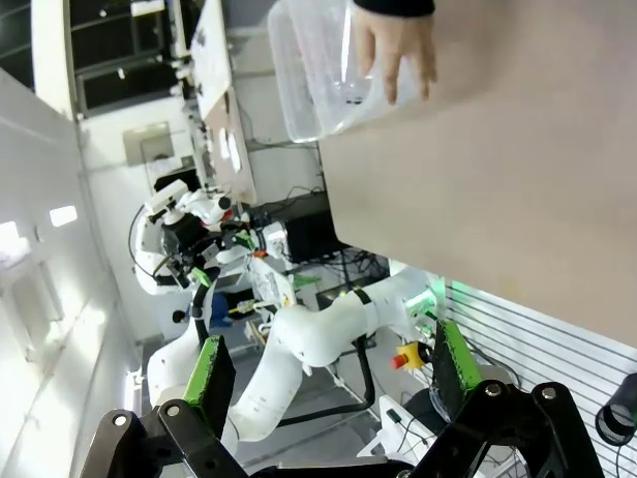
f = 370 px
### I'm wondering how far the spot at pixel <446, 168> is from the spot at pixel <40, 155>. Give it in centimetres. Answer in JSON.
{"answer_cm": 355.5}

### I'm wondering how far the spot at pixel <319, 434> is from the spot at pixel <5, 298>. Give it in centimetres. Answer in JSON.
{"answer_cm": 305.3}

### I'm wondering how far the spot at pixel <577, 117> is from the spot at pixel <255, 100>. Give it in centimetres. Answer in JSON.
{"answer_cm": 295.9}

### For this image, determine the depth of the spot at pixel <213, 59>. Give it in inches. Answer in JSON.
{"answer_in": 73.7}

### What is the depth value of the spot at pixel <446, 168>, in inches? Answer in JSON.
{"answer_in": 22.7}

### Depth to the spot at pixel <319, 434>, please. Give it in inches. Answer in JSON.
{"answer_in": 134.9}

